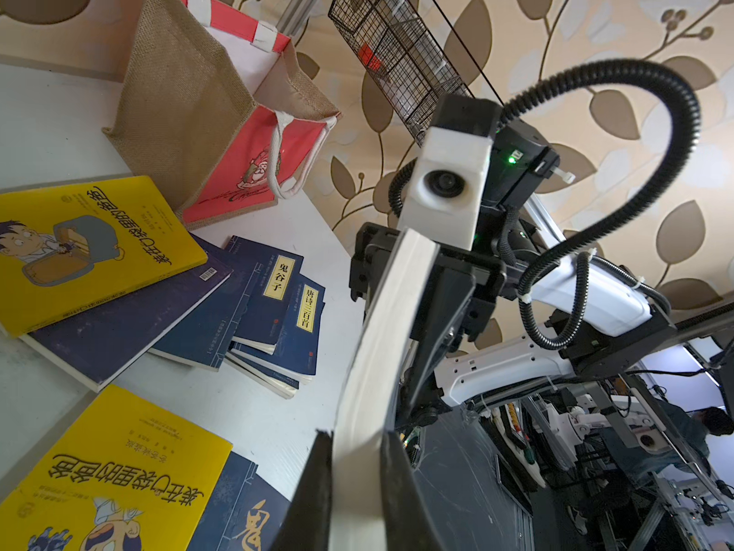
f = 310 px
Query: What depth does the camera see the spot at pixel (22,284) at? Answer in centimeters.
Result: Maybe 28.3 cm.
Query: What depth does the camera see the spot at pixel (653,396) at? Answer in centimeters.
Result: About 65.5 cm.
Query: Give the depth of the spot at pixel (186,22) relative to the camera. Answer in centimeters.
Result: Estimated at 37.0 cm.
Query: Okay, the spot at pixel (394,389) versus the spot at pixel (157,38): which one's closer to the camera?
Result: The spot at pixel (394,389), I think.
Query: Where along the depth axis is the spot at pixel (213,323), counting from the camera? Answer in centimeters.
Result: 40.2 cm or so.
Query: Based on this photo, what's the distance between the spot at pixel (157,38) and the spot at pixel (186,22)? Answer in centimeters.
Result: About 5.2 cm apart.
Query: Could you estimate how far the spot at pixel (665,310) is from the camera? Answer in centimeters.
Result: Approximately 38.3 cm.
